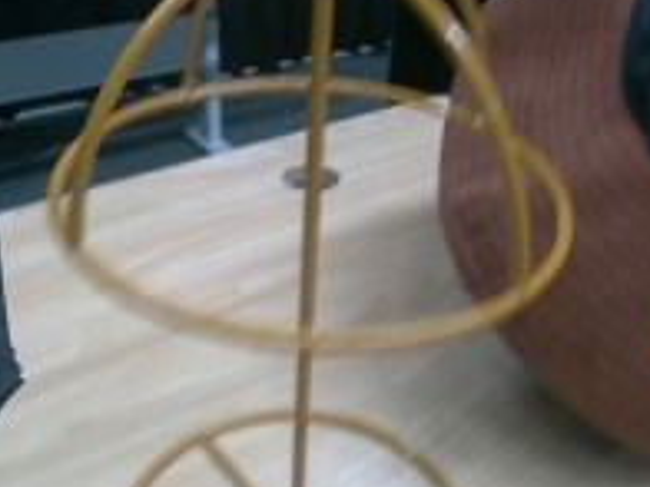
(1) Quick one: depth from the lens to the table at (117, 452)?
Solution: 359 mm
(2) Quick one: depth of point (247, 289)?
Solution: 481 mm
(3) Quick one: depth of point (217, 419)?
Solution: 381 mm
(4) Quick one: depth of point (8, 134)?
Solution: 2065 mm
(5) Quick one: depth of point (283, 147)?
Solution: 678 mm
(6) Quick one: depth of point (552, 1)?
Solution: 349 mm
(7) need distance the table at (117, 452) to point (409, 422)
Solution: 151 mm
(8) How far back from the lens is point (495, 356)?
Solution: 435 mm
